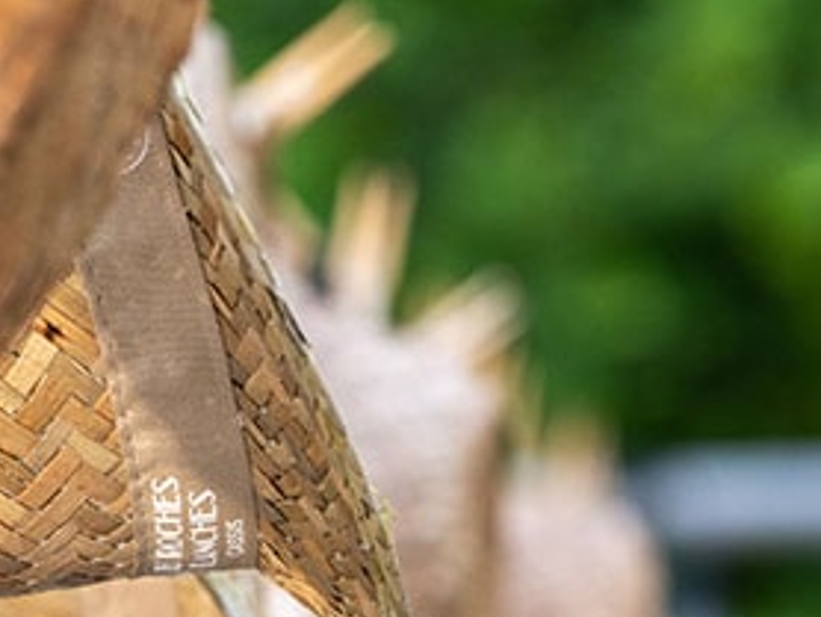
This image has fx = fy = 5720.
please estimate depth for the brown fabric label at column 166, row 376
Measure in m. Leave out the unit. 1.53
am i right that point column 107, row 370 is further from camera than point column 10, row 92 Yes.
Could you check if point column 214, row 391 is closer to the camera than 1m? No.
Please tell me the depth of point column 246, row 538 as seen from the camera. Measure in m. Leave out the unit. 1.58
Estimate the true distance between point column 214, row 391 and point column 107, row 370. Measure in m. Leave out the unit. 0.03
How far off is point column 10, row 92 from the brown fabric label at column 166, row 376, in m? Leave out the unit. 0.26
